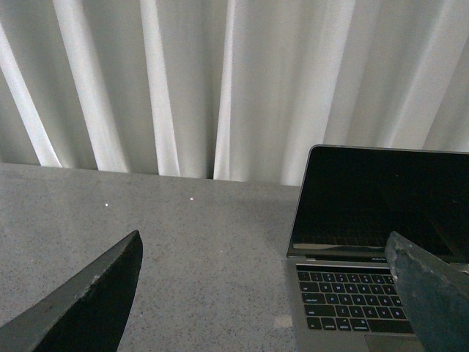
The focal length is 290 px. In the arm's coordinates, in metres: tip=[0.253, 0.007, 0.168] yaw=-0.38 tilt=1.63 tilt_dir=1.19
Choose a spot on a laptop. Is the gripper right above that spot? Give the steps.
Laptop: pixel (352, 294)
Where the gripper would land: below the picture
Offset right in the picture ≈ 0.169 m
Offset up in the picture ≈ 0.217 m
Picture right, in the arm's axes = (cos(yaw), sin(yaw)) = (cos(-0.38), sin(-0.38)) = (0.929, -0.371)
Picture up, in the arm's axes = (-sin(yaw), cos(yaw)) = (0.371, 0.929)
Move = offset right × picture right + offset up × picture up = 0.169 × (0.929, -0.371) + 0.217 × (0.371, 0.929) = (0.238, 0.139) m
New position = tip + move = (0.253, 0.007) + (0.238, 0.139) = (0.491, 0.146) m
Distance to move = √(0.238² + 0.139²) = 0.276 m
Lined up (within 0.02 m)? 0.276 ≥ 0.02, so no
